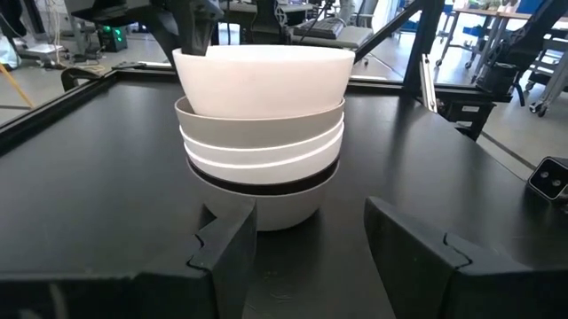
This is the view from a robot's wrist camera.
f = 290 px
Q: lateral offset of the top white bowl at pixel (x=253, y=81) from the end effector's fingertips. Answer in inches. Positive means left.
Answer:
+1.3
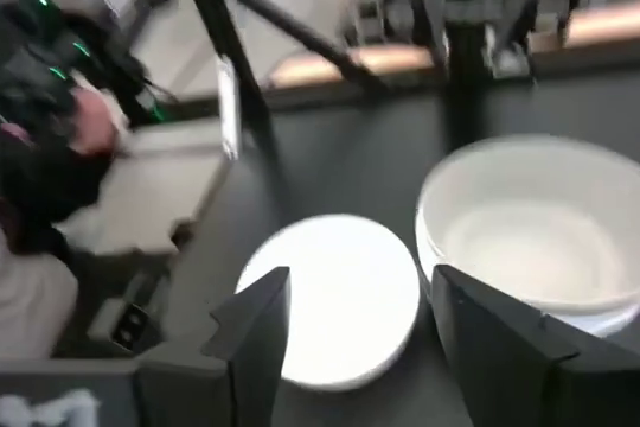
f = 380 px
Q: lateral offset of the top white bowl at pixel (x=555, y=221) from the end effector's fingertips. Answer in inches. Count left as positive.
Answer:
-7.1
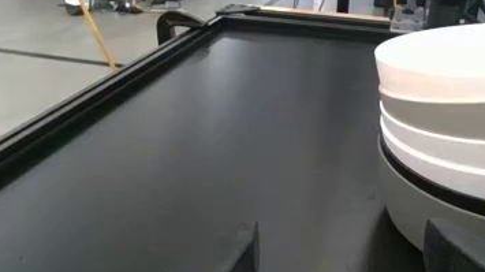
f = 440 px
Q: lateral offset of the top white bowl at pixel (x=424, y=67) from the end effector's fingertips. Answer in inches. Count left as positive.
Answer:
-1.9
